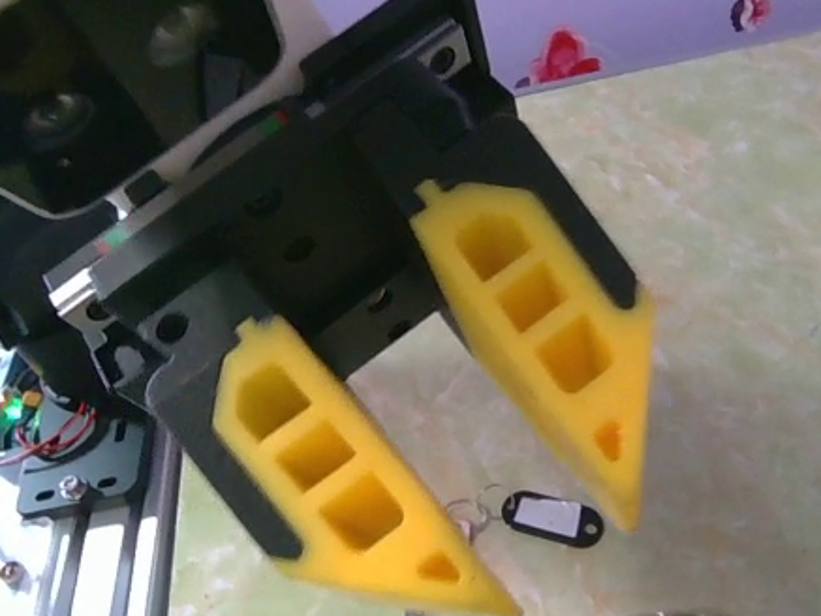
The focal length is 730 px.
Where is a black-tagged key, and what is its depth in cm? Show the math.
Location: (557, 521)
Edges: (504, 505), (602, 532)
Size in pixels = √((602 − 504)² + (532 − 505)²) = 102 px
Real size ≈ 4.8 cm
Depth = focal length × real size / size in pixels = 730 × 4.8 / 102 = 34.4 cm
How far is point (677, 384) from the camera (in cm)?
39.1
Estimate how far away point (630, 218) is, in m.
0.48
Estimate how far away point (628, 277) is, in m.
0.12
